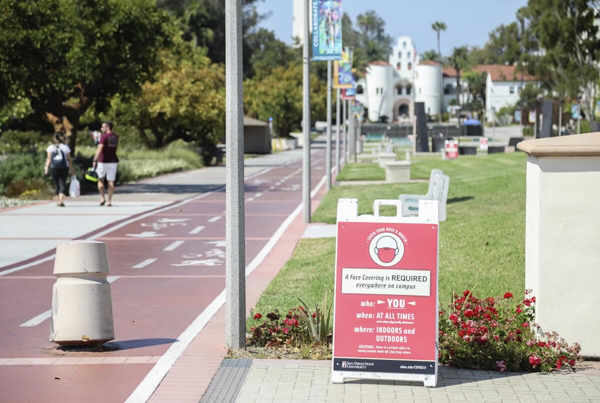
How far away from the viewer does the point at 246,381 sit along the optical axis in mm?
6301

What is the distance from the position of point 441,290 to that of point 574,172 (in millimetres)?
3288

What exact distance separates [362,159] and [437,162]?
1332 centimetres

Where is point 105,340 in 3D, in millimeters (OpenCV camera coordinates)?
(-1694, 1207, 7391)

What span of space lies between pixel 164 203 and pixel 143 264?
10.3 metres

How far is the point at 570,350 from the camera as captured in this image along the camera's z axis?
665 centimetres

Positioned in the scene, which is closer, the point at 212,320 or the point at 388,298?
the point at 388,298

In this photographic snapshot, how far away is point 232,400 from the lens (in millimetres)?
5863

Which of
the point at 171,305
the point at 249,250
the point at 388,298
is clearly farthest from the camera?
the point at 249,250

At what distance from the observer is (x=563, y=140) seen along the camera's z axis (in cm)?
675

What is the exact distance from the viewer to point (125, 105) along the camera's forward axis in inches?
1613

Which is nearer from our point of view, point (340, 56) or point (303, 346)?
point (303, 346)

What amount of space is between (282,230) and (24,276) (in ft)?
20.6

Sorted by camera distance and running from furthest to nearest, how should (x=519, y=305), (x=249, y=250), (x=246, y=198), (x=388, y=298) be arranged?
1. (x=246, y=198)
2. (x=249, y=250)
3. (x=519, y=305)
4. (x=388, y=298)

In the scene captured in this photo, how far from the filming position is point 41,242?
14883mm

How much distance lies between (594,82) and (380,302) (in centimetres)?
6627

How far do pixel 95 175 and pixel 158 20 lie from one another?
617 centimetres

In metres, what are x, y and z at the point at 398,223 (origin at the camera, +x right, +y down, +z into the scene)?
(0.72, 0.16, 6.19)

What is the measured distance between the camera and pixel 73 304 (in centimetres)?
729

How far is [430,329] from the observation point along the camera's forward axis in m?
6.15

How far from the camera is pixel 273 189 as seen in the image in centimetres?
2850

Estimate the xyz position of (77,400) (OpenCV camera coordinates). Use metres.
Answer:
(-1.57, 1.40, 5.98)

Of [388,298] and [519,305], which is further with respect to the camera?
[519,305]
